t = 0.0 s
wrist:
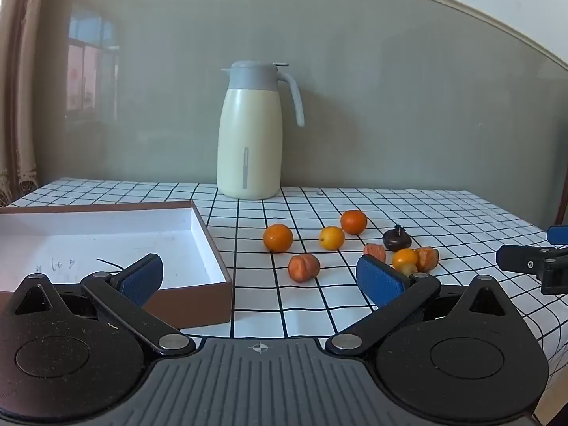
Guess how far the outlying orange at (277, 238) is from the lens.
38.4 centimetres.
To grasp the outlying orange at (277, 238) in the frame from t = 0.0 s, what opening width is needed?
4.1 centimetres.
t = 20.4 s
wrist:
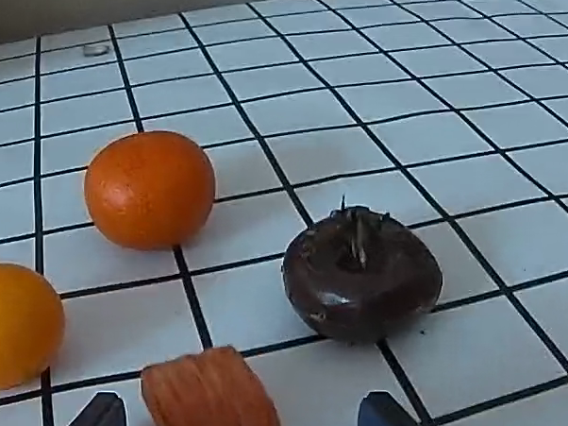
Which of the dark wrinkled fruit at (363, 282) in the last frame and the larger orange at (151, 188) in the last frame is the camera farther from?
The larger orange.
